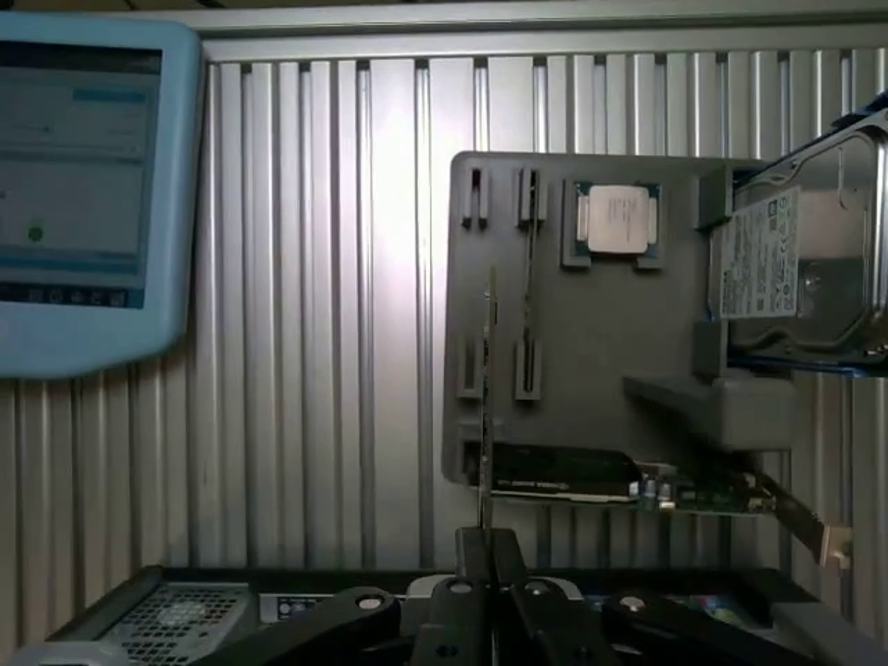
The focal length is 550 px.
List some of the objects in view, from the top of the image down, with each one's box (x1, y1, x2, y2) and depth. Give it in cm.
- blue tablet device: [0, 12, 203, 379]; 33.9 cm
- silver hard drive: [709, 111, 888, 366]; 25.4 cm
- gray plastic tray: [443, 153, 731, 483]; 35.5 cm

